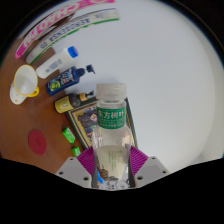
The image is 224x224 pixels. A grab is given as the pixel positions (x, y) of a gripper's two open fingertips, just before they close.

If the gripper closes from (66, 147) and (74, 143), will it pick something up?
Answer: No

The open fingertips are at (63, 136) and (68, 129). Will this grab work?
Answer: Yes

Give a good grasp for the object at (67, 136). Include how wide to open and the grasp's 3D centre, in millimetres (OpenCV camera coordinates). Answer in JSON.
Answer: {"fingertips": [[64, 140], [69, 128]], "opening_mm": 87, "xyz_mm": [-229, 115, 386]}

